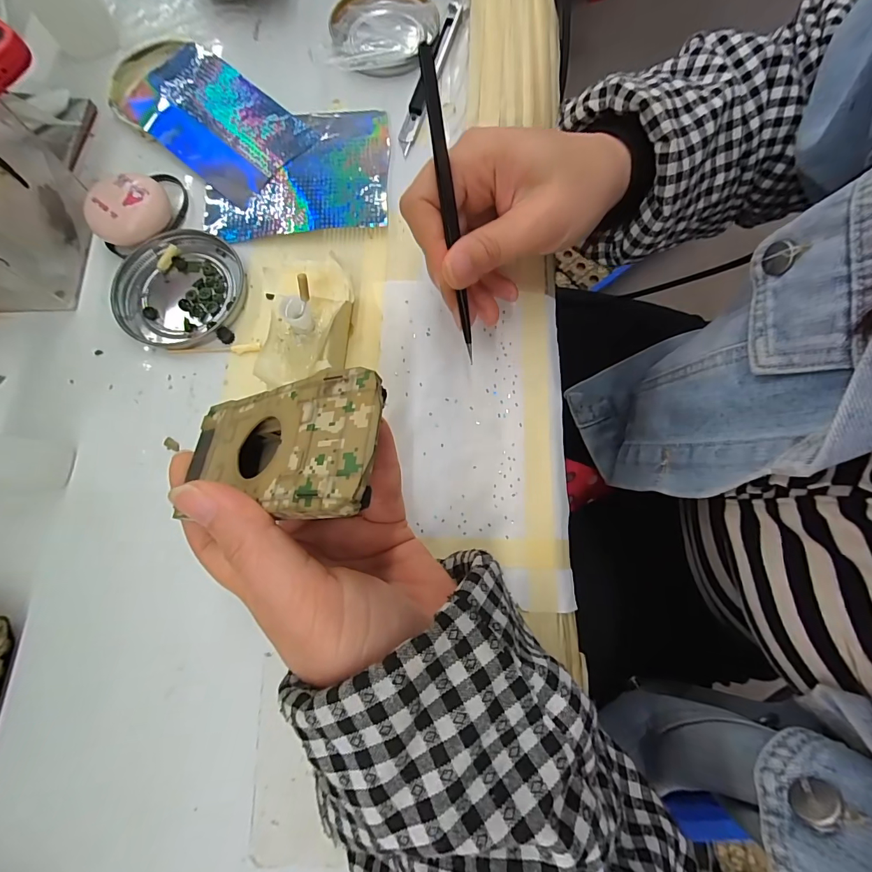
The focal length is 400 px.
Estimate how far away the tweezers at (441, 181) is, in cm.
19.3
